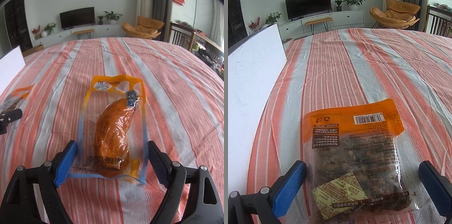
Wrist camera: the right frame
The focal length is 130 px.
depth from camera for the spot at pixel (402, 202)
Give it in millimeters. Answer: roughly 72 millimeters
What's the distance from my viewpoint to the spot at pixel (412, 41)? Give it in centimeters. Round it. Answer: roughly 32 centimeters
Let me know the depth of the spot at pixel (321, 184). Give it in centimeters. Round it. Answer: roughly 9 centimeters
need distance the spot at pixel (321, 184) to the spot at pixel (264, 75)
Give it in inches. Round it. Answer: roughly 8 inches
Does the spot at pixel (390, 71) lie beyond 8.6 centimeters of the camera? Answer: yes
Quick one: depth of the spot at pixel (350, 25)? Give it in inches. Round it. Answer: roughly 90 inches
